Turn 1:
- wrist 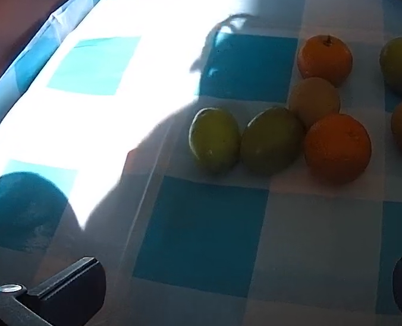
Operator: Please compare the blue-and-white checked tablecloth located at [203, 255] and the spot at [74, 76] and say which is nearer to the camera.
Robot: the blue-and-white checked tablecloth located at [203, 255]
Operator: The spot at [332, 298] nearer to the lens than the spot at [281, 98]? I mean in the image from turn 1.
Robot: yes
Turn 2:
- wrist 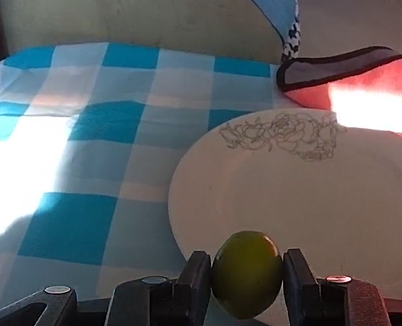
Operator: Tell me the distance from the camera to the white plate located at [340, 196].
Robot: 293 millimetres
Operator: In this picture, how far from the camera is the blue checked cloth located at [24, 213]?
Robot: 284 millimetres
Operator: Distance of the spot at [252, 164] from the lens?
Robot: 314 millimetres
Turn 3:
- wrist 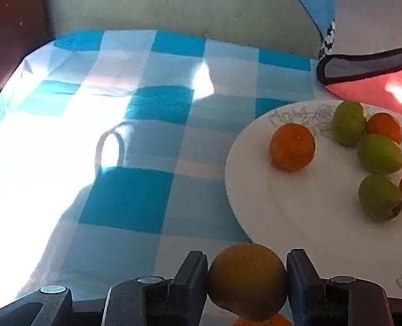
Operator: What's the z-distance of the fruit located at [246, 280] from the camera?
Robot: 132 millimetres
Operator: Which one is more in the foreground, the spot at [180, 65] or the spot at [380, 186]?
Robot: the spot at [380, 186]
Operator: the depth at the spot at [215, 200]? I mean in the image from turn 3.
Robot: 300 millimetres
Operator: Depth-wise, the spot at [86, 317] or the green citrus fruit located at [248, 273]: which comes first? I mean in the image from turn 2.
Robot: the spot at [86, 317]
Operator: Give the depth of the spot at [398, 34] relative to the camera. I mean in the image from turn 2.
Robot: 1253 millimetres
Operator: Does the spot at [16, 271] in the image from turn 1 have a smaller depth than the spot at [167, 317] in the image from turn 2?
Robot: no
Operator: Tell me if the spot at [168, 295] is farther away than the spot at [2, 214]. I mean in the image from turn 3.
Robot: no
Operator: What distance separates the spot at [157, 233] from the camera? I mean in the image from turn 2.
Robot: 274 millimetres
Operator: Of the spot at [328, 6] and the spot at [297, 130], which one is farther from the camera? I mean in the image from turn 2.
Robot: the spot at [328, 6]
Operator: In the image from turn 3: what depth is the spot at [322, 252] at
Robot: 258 millimetres
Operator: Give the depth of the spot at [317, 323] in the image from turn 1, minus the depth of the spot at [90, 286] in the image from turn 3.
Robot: -73 millimetres
